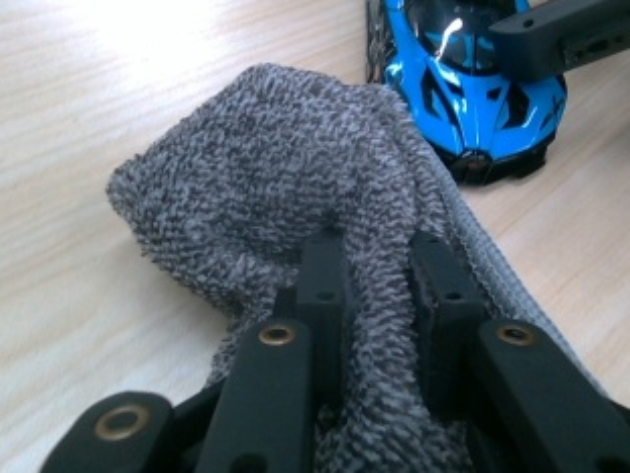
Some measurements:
(1) How much farther from the viewer is the spot at (112,55) than the spot at (257,197)?
Solution: 72 mm
(2) which of the spot at (114,348) and the spot at (370,75) does the camera see from farther away
Solution: the spot at (370,75)
(3) the depth at the spot at (606,91)?
Solution: 190 mm
(4) Estimate how far the spot at (114,348) lies from the spot at (370,75) in the physical scene.
Solution: 128 mm
(5) depth of the spot at (380,104) relative to the spot at (390,461), how much more
Solution: 35 mm
